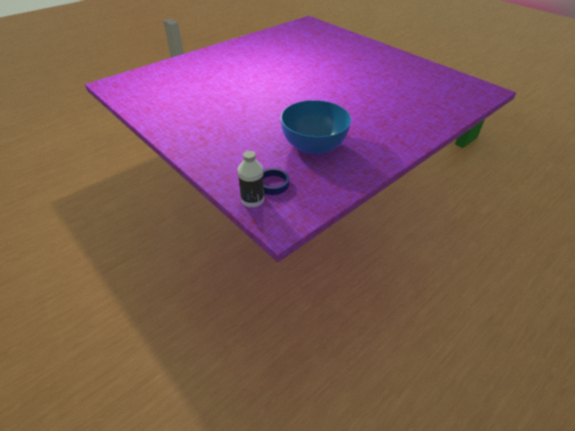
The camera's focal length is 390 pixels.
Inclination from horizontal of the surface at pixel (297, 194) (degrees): 0
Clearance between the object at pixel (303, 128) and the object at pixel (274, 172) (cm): 9.0
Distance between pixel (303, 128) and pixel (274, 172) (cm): 23.6
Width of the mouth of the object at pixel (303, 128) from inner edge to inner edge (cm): 20.6
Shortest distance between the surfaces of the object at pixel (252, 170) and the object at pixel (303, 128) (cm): 17.4
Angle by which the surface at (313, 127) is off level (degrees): 44
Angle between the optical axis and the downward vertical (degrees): 45
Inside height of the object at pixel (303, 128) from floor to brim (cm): 10.1
